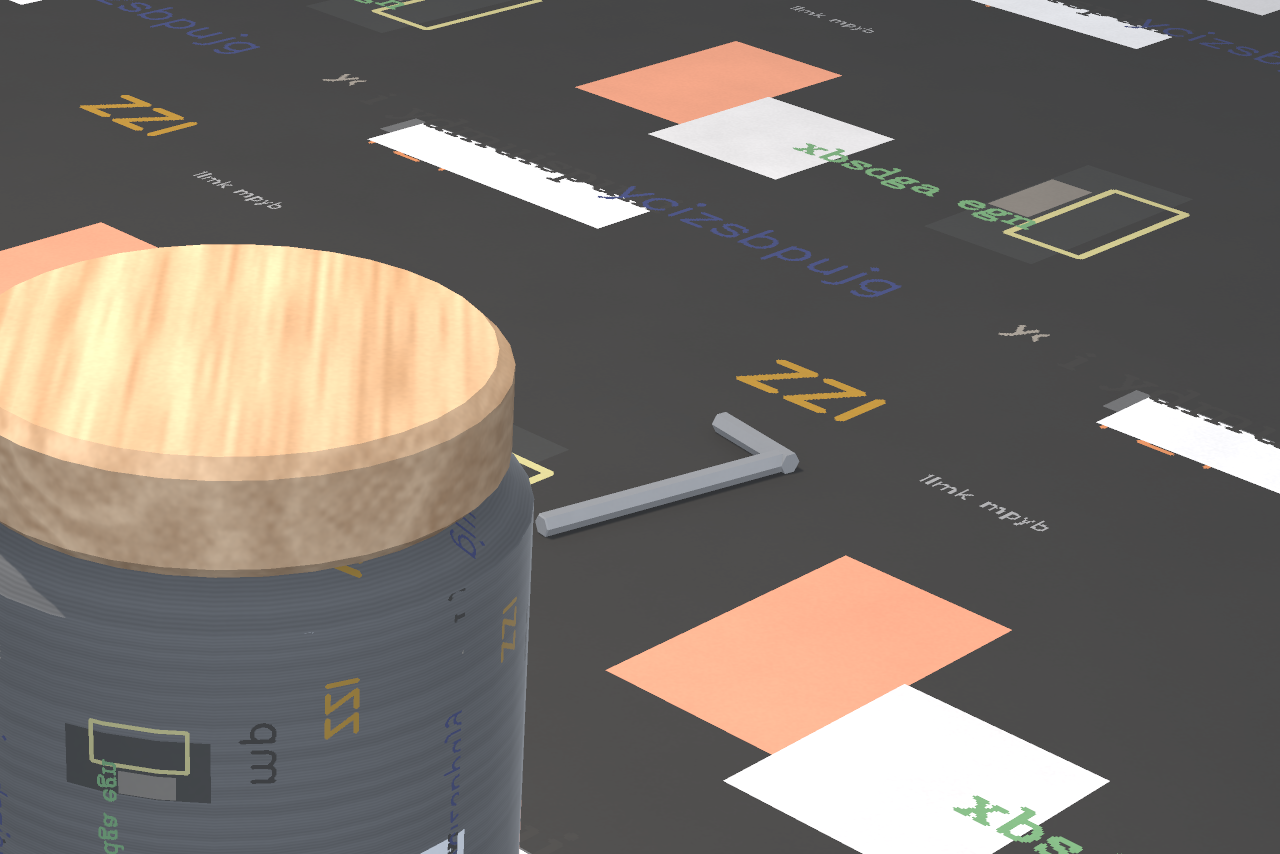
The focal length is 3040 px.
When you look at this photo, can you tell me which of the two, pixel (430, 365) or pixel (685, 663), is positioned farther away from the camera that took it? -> pixel (685, 663)
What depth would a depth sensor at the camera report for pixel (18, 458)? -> roughly 34.0 centimetres
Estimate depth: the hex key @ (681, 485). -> roughly 58.1 centimetres
